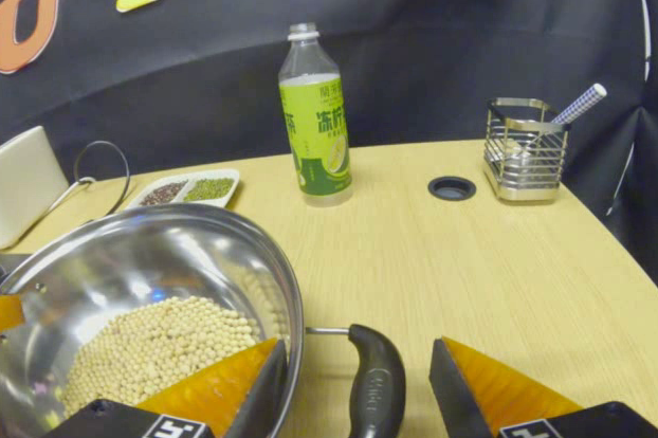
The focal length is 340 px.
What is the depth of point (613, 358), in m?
0.162
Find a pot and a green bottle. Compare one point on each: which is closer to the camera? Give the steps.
Pot: pixel (146, 271), depth: about 23.7 cm
Green bottle: pixel (315, 124), depth: about 31.6 cm
Compare the depths: 23.7 < 31.6
Answer: pot
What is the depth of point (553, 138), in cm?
29.2
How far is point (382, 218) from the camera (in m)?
0.336
